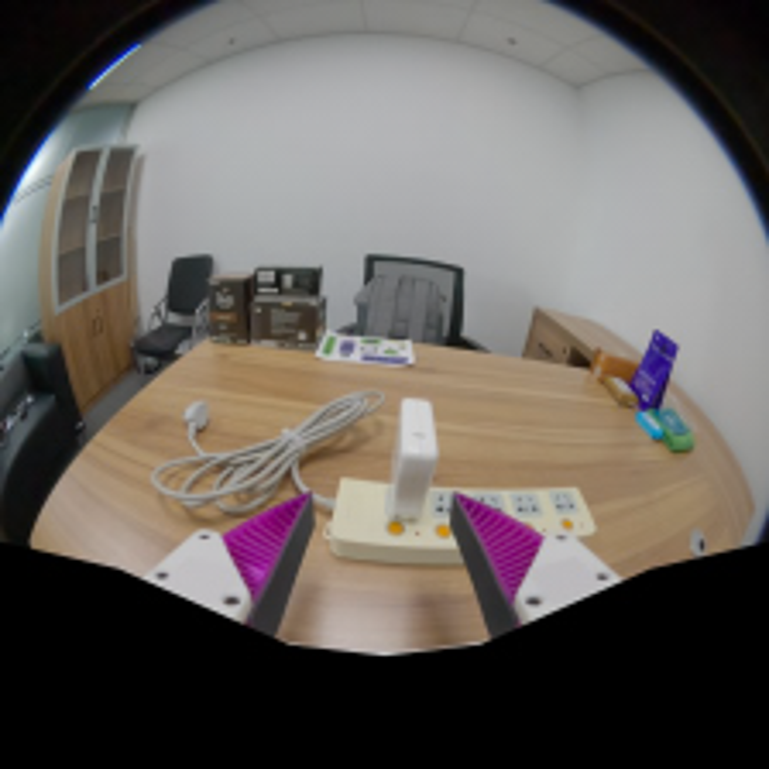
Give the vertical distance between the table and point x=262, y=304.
about 9.1 cm
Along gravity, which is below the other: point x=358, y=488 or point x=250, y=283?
point x=358, y=488
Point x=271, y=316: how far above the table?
about 6.7 cm
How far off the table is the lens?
about 24.8 cm
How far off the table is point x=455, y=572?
about 0.0 cm
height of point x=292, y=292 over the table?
about 11.6 cm
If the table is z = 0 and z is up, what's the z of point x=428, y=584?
about 0.0 cm
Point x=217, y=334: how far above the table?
about 2.3 cm
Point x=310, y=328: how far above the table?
about 4.7 cm
